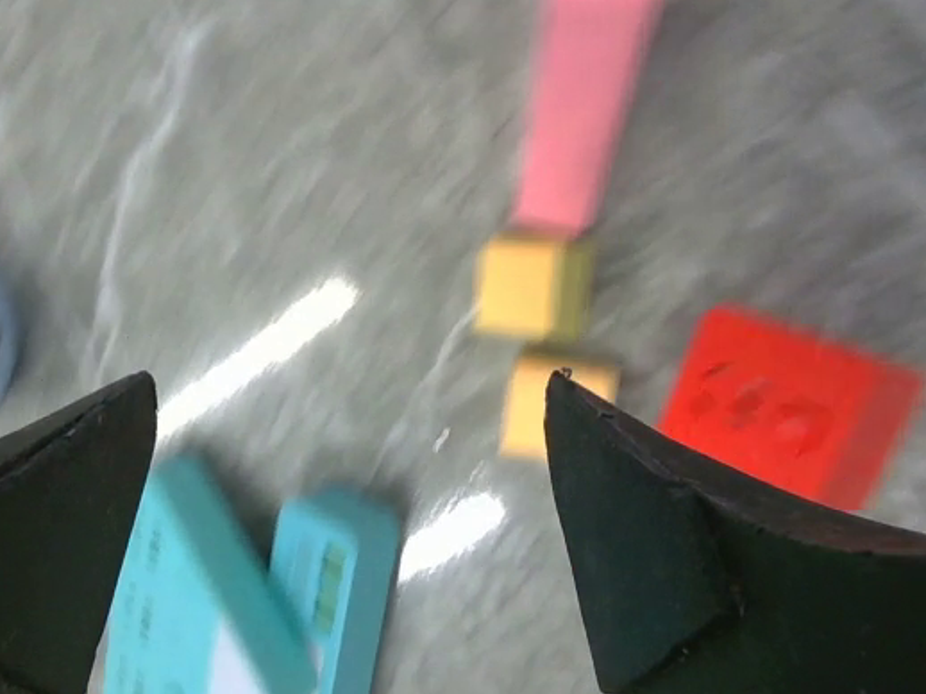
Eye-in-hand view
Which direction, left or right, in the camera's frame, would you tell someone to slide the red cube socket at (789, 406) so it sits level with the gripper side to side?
left
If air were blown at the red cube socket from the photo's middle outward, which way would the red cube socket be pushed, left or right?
right
